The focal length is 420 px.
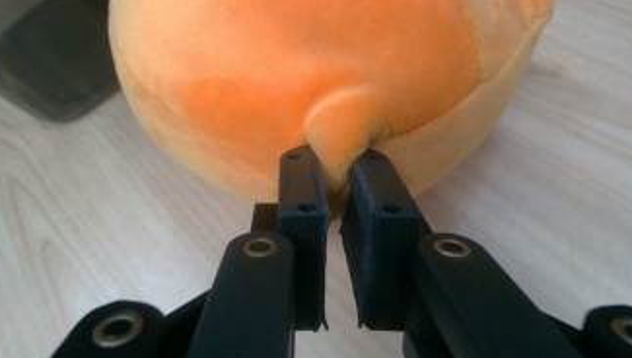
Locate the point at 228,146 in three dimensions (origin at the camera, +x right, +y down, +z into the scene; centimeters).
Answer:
(-2.7, -1.0, 12.9)

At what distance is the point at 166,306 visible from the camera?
17.2cm

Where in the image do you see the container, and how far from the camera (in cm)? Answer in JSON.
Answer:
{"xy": [24, 18], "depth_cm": 17.4}

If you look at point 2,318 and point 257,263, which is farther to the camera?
point 2,318

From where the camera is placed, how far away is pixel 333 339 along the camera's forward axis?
0.158 meters

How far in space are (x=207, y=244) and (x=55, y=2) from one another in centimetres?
12.7

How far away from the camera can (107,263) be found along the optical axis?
185 millimetres

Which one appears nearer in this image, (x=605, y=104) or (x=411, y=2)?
(x=411, y=2)

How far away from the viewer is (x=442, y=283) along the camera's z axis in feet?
0.216

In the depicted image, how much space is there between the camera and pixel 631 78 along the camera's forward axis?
0.187 metres

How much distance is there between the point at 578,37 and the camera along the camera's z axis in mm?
201

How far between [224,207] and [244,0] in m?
0.100

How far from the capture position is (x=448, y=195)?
176 mm

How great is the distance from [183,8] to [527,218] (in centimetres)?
14.4

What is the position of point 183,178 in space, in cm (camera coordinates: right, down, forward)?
(-6.3, -0.1, 19.9)

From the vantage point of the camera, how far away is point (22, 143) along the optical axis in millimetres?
227

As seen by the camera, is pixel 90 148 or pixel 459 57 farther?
pixel 90 148
